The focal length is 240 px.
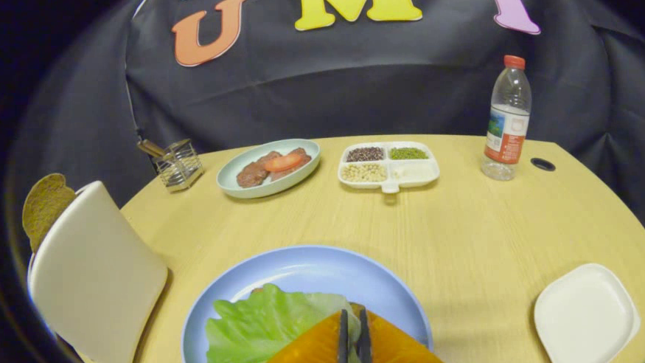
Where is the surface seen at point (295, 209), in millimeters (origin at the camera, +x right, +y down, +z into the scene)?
(-40, 46, 338)

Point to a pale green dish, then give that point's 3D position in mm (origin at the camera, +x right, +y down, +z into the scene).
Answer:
[236, 174], at (-183, -21, 480)

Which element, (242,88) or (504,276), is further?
(242,88)

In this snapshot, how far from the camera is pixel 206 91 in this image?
0.696 meters

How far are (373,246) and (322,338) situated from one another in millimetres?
159

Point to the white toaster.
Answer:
(96,275)

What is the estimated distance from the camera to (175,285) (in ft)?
0.767

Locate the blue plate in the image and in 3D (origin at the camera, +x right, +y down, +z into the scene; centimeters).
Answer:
[328,271], at (0.3, 9.5, 20.6)

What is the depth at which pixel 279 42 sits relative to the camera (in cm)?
59.3

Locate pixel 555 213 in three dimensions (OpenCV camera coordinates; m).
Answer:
(0.328, 0.039, 0.211)

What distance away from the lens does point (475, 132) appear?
609 millimetres

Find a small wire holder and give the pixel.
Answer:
[178, 163]

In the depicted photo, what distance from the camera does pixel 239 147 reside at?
2.588ft

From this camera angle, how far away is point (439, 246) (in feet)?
0.726

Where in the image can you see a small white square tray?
(586,322)

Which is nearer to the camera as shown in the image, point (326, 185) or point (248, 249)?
point (248, 249)

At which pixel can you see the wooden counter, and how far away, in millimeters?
(475,234), 222 millimeters

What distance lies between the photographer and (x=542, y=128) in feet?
1.669

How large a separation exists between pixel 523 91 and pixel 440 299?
13.39 inches

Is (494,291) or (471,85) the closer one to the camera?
(494,291)

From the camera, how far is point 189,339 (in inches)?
5.14

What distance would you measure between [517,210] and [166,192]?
0.720 meters

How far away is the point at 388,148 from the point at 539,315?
408mm
